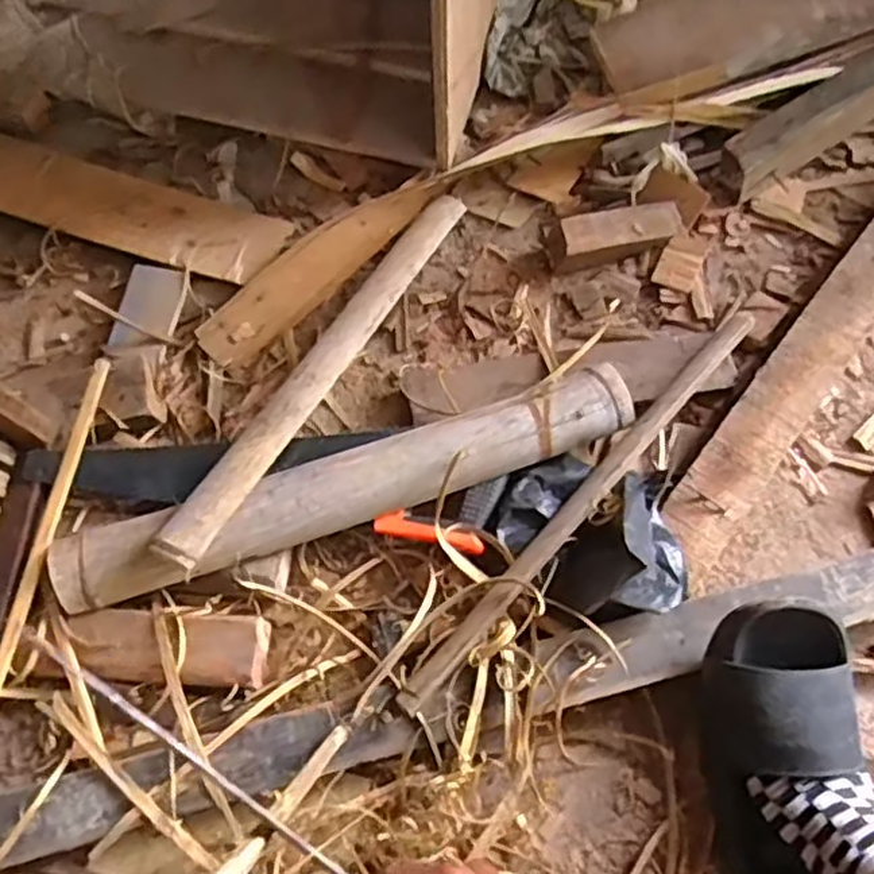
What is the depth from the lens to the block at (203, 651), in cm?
68.9
